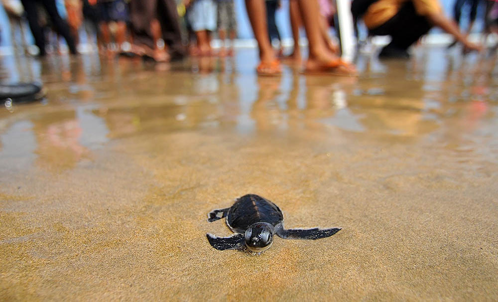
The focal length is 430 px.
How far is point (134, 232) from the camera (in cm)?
29.0
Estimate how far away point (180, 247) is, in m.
0.279
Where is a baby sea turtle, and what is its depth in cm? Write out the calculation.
Pixel: (258, 226)
Opposite edges: (208, 221), (338, 230)
Size in the image = √((338 - 208)² + (230 - 221)²) = 130 px
True size ≈ 8.9 cm
Depth = focal length · true size / size in the image = 430 · 8.9 / 130 = 29.4 cm
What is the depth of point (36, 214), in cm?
30.3
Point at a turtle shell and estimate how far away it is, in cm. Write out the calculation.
Pixel: (252, 213)
Opposite edges: (226, 216), (280, 209)
Size in the image = √((280 - 226)² + (216 - 209)²) = 54 px
True size ≈ 3.8 cm
Depth = focal length · true size / size in the image = 430 · 3.8 / 54 = 30.3 cm
